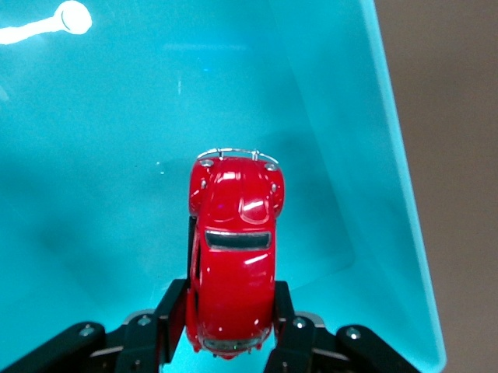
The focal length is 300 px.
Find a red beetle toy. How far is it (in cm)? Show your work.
Location: (236, 200)
Edges: (189, 251), (275, 256)
Size in pixels = sqrt((275 - 189)**2 + (256 - 251)**2) = 86 px
Real size ~ 3.8 cm
Depth = focal length * real size / size in pixels = 300 * 3.8 / 86 = 13.3 cm
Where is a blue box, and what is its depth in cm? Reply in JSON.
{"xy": [111, 109], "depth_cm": 16.0}
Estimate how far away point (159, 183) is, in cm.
17.9
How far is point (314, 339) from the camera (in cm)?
10.9
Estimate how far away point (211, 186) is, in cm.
13.3
